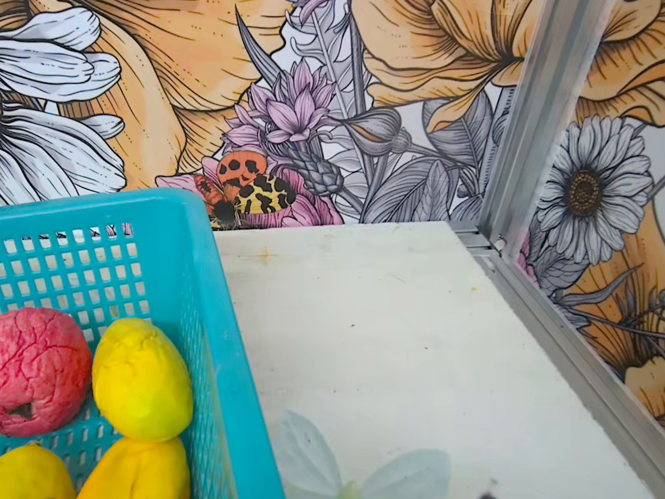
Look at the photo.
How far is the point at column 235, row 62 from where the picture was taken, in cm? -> 39.3 cm.
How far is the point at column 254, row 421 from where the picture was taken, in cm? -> 13.3 cm.
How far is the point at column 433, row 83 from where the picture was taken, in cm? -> 44.3 cm.
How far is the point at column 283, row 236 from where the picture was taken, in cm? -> 43.5 cm.
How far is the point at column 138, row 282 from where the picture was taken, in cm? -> 28.2 cm.
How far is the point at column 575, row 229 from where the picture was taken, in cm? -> 43.3 cm.
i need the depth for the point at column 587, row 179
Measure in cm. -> 41.5 cm.
